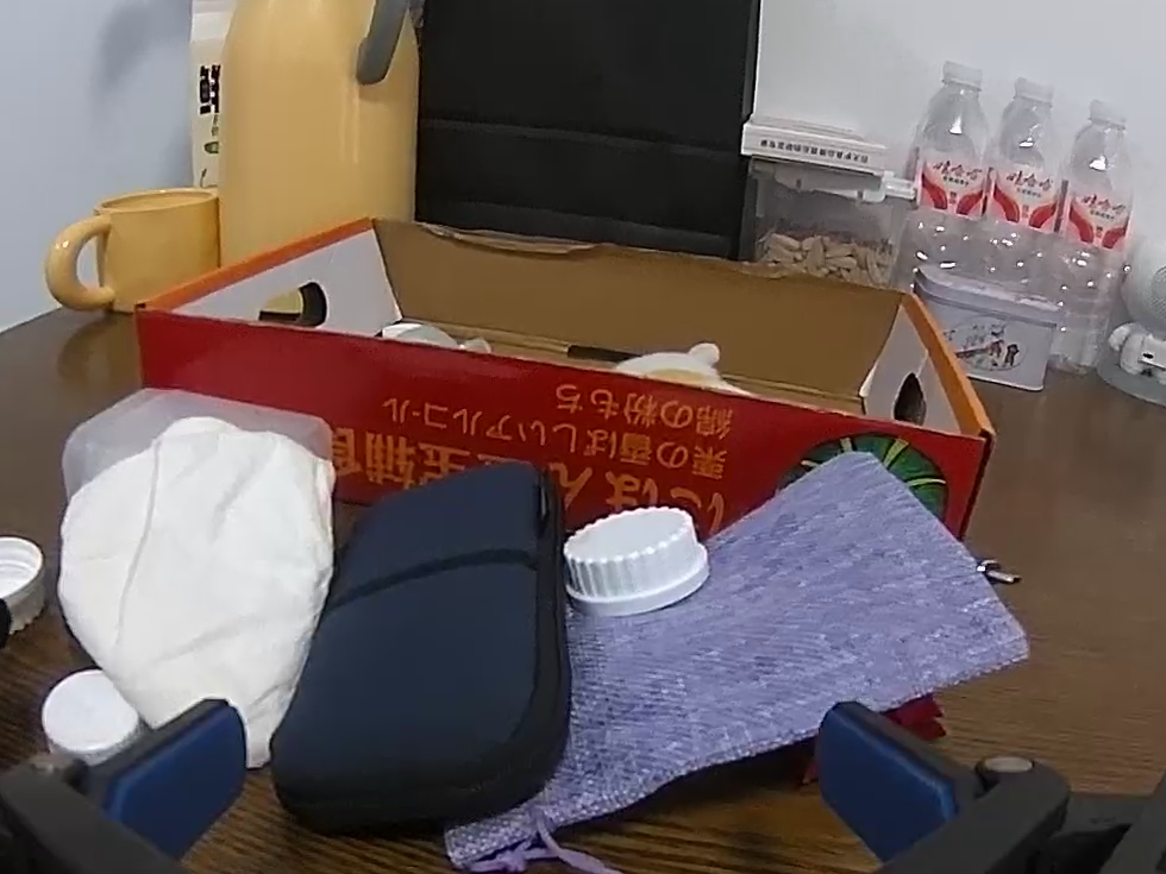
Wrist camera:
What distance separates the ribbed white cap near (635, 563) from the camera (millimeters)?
Depth: 235 millimeters.
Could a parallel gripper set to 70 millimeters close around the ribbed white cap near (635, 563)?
Yes
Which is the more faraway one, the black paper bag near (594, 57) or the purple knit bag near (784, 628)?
The black paper bag is further.
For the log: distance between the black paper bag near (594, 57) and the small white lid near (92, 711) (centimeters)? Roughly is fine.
It's about 55 centimeters.
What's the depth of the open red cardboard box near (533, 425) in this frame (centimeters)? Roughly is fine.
Roughly 30 centimeters.
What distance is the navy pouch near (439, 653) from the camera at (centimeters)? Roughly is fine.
Somewhere near 20 centimeters.
